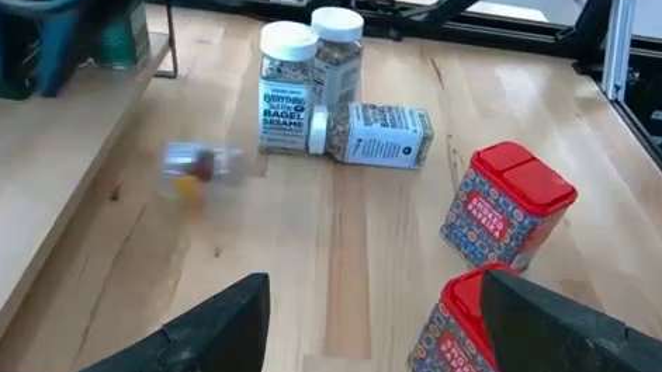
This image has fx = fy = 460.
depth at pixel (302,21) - 25.1 in
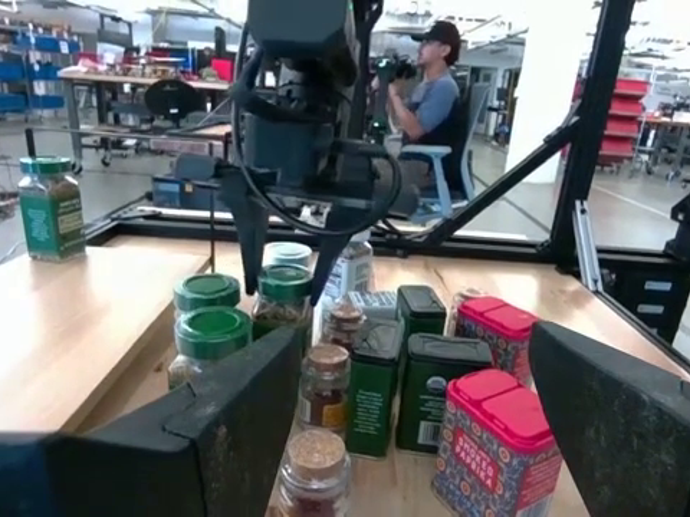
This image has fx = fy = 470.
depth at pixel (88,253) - 21.4 in
